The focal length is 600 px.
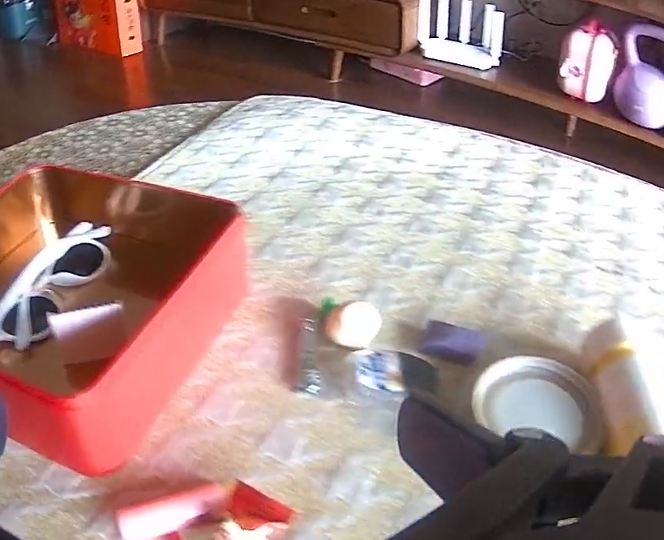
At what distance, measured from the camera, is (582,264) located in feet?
1.469

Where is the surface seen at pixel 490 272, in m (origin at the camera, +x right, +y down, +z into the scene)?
(0.118, 0.002, 0.436)

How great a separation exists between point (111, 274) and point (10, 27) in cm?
277.4

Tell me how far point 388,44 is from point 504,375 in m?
1.616

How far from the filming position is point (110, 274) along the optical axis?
403mm

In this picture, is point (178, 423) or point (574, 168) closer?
point (178, 423)

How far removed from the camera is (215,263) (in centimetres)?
34.7

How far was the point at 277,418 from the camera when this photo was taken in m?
0.326

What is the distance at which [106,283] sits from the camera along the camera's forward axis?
39.6 cm

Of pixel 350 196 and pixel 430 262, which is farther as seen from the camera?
pixel 350 196

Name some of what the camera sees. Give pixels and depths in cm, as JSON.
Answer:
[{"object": "peach toy", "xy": [352, 323], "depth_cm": 35.9}, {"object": "pink comb", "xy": [88, 323], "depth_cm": 31.8}, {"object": "cream tube", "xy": [619, 383], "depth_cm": 30.5}, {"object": "red tin box", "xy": [137, 416], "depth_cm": 29.6}, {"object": "round tin lid", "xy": [534, 404], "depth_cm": 31.6}, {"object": "purple block", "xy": [453, 340], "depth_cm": 36.1}]

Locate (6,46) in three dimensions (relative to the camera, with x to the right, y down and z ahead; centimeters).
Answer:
(-152.2, -108.8, 244.9)

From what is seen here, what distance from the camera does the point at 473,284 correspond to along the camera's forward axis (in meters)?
0.424

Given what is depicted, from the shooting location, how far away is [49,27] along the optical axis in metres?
2.472

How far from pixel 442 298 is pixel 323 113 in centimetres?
27.1

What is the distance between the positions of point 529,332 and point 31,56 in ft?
8.493

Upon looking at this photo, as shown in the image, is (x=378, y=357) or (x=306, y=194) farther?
(x=306, y=194)

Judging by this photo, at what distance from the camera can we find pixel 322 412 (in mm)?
331
